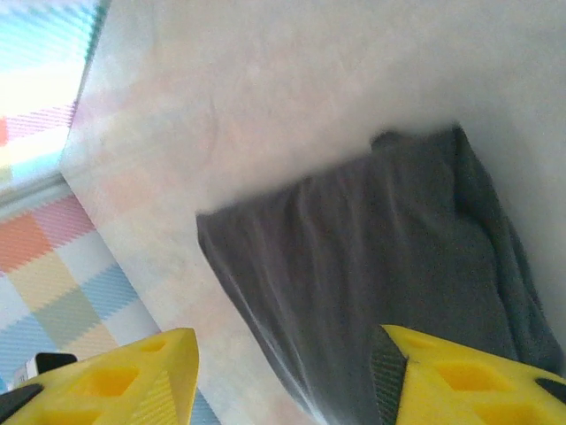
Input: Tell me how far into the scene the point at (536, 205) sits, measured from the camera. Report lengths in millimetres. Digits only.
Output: 146
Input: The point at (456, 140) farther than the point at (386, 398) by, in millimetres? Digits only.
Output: 57
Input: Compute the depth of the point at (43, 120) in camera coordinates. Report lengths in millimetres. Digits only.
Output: 449
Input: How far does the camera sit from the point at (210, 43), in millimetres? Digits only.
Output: 230
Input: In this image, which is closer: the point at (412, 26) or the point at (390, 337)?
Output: point at (390, 337)
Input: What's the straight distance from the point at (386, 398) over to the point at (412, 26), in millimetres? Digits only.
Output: 142
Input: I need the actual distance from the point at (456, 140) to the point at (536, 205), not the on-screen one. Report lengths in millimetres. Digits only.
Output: 46
